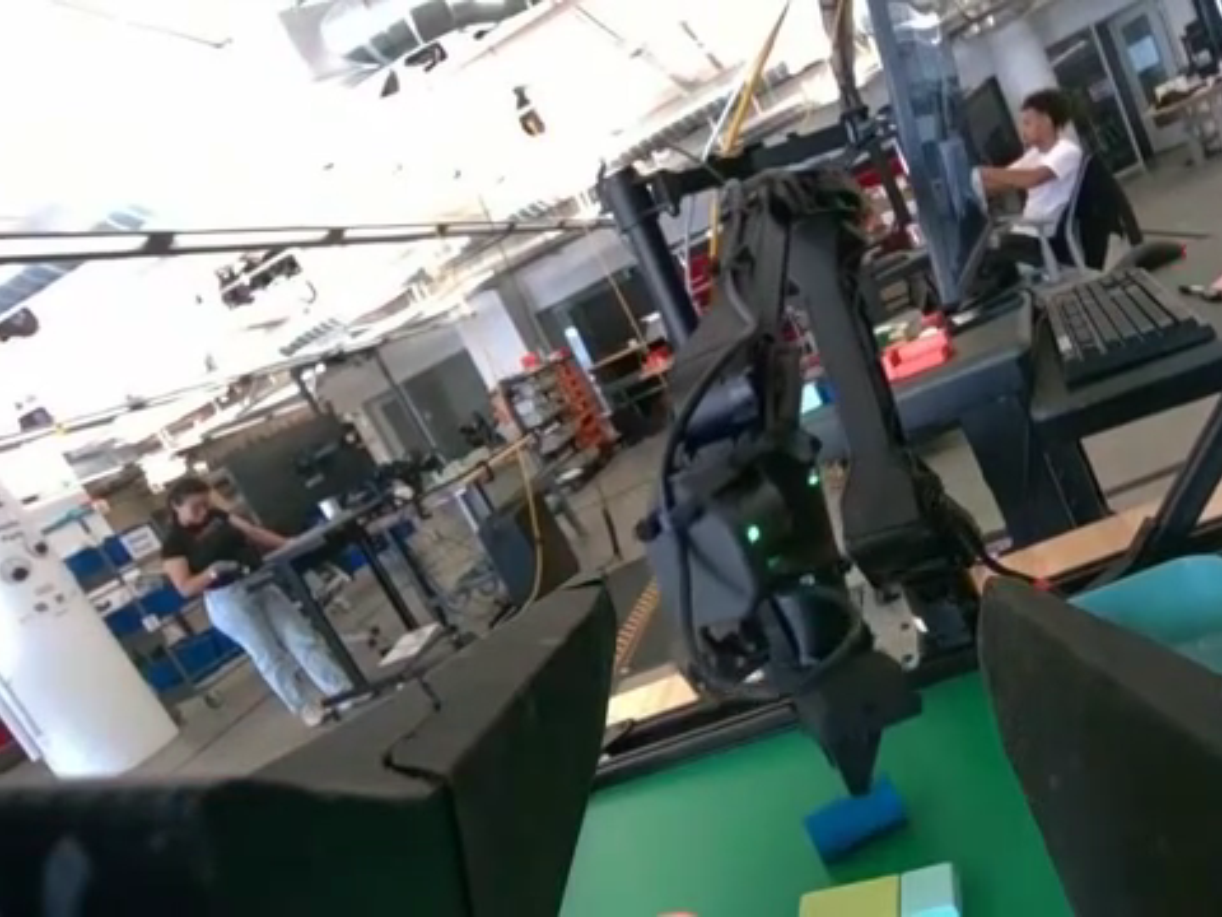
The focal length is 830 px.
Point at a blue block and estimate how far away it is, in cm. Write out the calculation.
Location: (851, 818)
Opposite edges: (814, 840), (898, 798)
Size in pixels = √((898 − 814)² + (840 − 798)²) = 94 px
Actual size ≈ 5.9 cm
Depth = focal length × actual size / size in pixels = 830 × 5.9 / 94 = 52.1 cm
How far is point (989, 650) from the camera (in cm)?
10.3
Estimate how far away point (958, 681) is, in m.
0.633
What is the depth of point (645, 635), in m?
3.542
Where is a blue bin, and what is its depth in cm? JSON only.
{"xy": [1190, 602], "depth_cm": 54.2}
